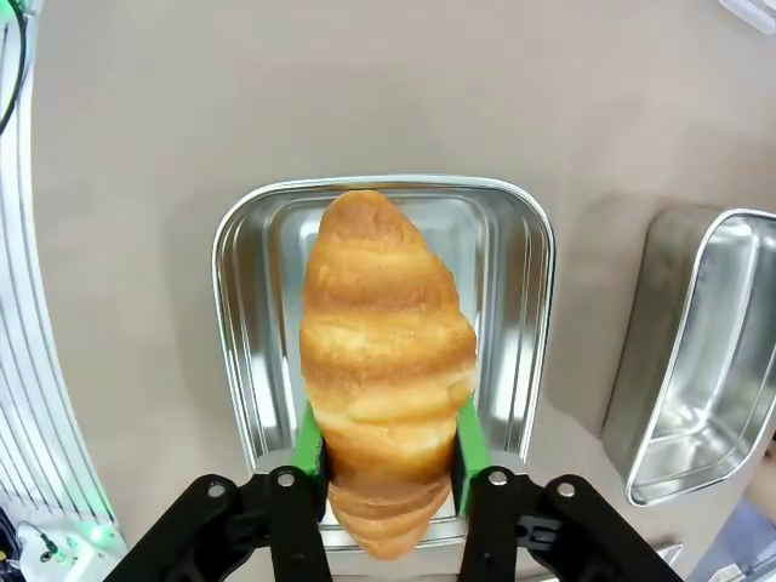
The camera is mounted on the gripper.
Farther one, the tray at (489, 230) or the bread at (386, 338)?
the tray
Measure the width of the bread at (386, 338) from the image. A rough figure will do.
roughly 0.05 metres
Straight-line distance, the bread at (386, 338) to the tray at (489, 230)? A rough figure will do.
roughly 0.11 metres
